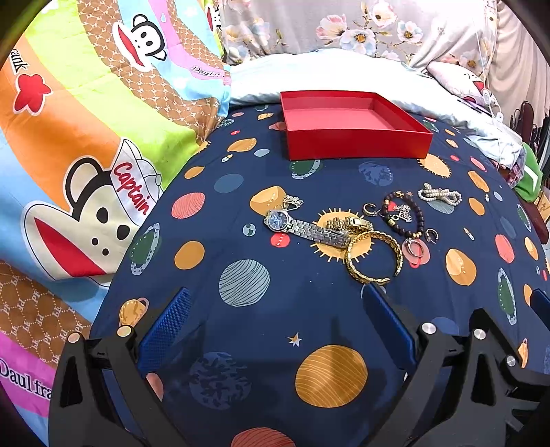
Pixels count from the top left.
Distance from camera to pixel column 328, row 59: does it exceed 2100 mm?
No
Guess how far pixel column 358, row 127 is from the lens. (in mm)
367 mm
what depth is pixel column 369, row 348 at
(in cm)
13.2 cm
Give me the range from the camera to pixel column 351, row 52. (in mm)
868 mm
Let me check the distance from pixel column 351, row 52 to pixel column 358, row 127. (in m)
0.983 m
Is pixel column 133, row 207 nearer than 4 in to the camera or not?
No
